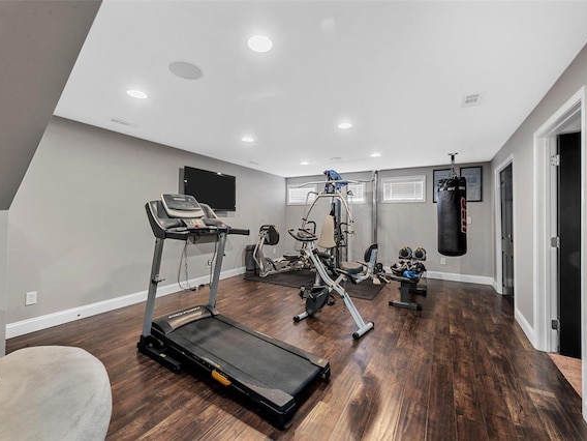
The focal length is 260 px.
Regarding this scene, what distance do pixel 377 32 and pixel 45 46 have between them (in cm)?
163

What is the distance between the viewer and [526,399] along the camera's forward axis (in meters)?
1.81

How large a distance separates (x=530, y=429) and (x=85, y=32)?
3108 mm

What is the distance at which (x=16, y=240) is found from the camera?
2.67m

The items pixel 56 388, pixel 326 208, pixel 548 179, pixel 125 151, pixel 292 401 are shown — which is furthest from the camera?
pixel 326 208

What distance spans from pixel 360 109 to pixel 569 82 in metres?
1.52

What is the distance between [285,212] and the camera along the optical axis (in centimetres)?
718

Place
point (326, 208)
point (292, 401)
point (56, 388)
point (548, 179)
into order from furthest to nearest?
1. point (326, 208)
2. point (548, 179)
3. point (292, 401)
4. point (56, 388)

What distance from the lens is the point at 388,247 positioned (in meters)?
5.83

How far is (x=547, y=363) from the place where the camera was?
225 cm

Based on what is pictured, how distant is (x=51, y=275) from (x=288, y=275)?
3.82 metres

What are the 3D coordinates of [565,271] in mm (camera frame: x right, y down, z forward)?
(2483, 467, 2353)

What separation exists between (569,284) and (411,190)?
11.5 feet

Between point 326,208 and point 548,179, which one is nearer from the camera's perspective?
point 548,179

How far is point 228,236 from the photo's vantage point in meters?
5.25

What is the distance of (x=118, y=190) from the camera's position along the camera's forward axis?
3.51 metres

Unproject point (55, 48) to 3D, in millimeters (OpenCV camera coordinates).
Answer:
(-963, -695, 1025)

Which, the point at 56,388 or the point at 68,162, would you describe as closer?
the point at 56,388

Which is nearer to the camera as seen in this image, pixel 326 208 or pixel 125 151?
pixel 125 151

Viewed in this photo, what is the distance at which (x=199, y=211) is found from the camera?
2584 mm

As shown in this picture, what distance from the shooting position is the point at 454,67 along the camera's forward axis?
188cm

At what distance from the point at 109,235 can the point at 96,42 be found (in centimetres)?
255

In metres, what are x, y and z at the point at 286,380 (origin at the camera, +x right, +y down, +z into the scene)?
(-0.05, 1.16, 1.86)
